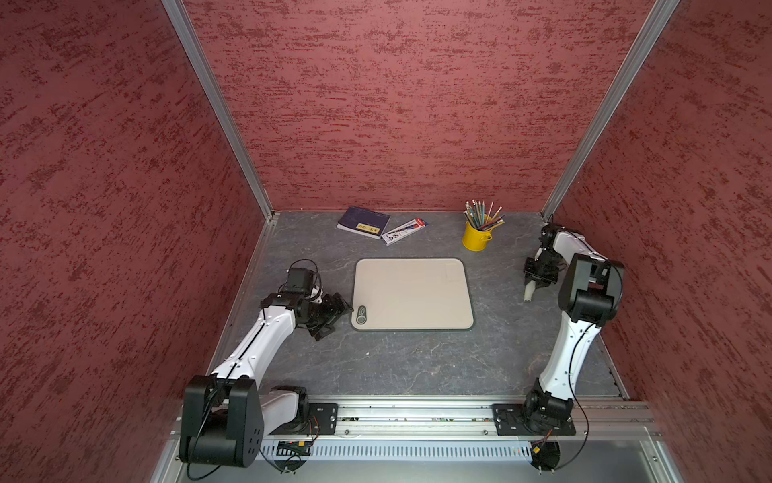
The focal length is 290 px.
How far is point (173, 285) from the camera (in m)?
0.733
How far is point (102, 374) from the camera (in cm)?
55.9
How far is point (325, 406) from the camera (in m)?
0.769
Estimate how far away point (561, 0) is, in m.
0.715
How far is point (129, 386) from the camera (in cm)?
62.0
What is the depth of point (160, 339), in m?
0.697
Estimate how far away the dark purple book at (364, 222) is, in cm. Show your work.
True size ~ 18.9 cm
Edge pixels: (342, 217), (386, 228)
Size in pixels = sqrt((386 - 342)**2 + (228 - 217)**2) = 45 px
Distance = focal length * true size / size in pixels = 290 * 18.9 / 45 = 121.8 cm
